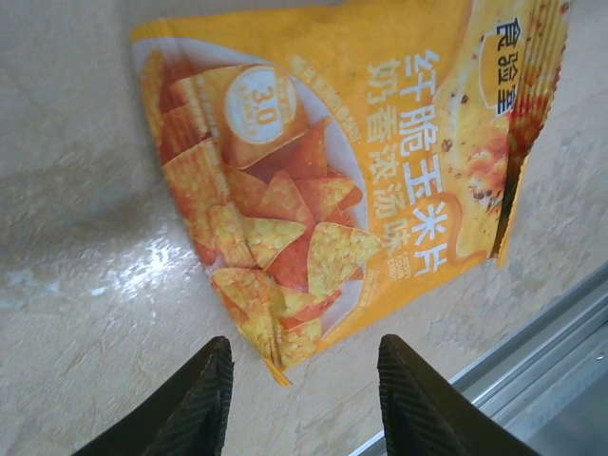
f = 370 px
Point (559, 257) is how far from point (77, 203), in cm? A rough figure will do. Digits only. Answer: 28
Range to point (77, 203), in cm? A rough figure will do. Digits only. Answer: 10
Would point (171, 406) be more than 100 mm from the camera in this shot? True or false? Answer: False
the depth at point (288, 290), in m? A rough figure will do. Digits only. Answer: 0.13
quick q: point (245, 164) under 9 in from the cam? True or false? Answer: True
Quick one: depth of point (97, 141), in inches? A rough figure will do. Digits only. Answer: 4
